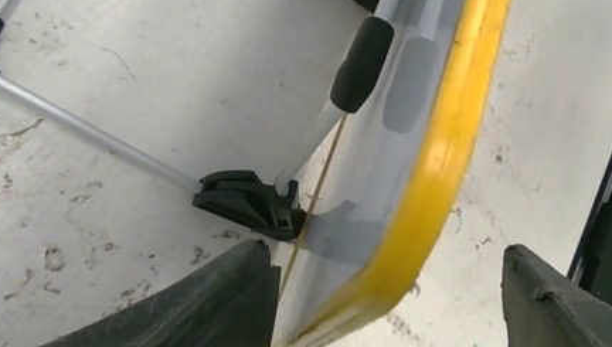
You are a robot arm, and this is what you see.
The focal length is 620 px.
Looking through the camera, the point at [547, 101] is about 42.3 cm away.
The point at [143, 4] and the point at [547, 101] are 28.3 cm apart.
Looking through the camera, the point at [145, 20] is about 27.8 cm away.
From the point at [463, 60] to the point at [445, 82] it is 0.4 cm.
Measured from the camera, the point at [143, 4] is 28.0 cm away.
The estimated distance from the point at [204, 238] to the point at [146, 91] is 6.7 cm.
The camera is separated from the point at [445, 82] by 8.1 cm.
